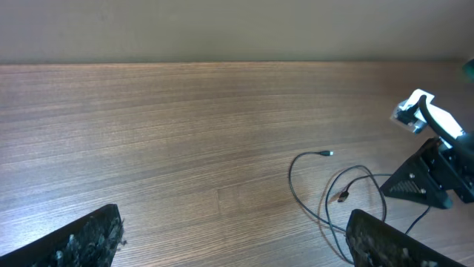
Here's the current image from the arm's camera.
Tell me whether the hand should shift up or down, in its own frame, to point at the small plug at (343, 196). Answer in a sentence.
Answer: To aim directly at the small plug at (343, 196), the end effector must shift, in its own frame, down.
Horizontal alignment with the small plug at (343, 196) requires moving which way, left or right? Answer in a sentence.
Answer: In the photo, the small plug at (343, 196) is found to the right of the gripper.
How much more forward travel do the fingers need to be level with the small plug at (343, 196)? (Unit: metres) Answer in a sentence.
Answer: Along where the gripper points, the separation between its tips and the small plug at (343, 196) is 0.298 metres.
